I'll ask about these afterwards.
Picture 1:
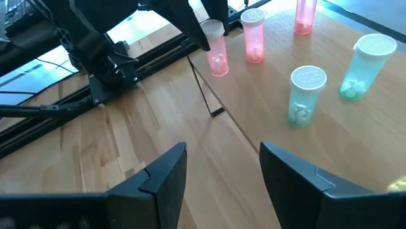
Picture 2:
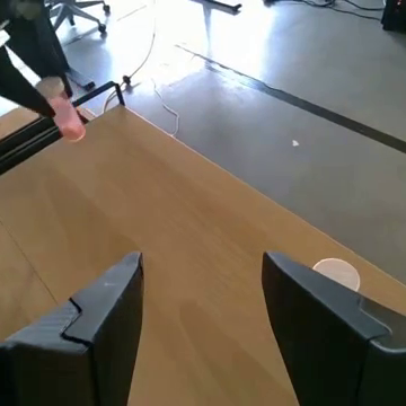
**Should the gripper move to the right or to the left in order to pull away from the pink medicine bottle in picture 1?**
left

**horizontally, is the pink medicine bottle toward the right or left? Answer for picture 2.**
left

